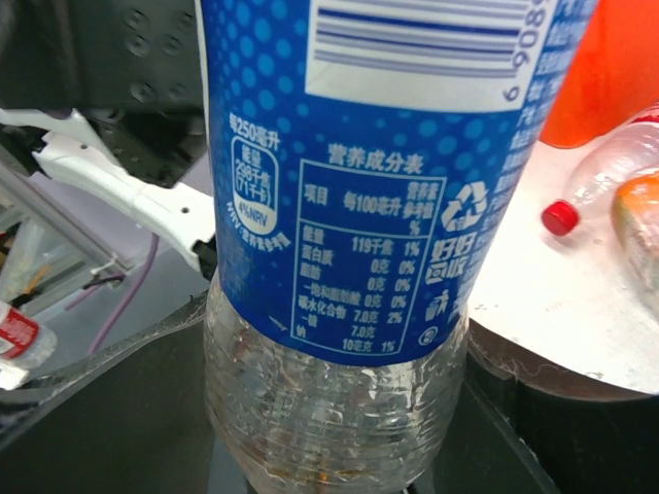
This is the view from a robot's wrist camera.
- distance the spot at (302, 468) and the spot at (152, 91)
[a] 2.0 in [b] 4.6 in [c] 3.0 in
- b
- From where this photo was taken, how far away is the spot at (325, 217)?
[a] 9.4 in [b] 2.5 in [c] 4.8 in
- b
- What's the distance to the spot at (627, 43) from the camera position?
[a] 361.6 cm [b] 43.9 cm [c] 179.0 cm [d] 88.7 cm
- b
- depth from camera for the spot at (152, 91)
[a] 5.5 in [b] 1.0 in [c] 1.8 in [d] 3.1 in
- a
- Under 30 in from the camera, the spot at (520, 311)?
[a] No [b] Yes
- b
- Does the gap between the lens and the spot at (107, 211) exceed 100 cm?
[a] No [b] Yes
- a
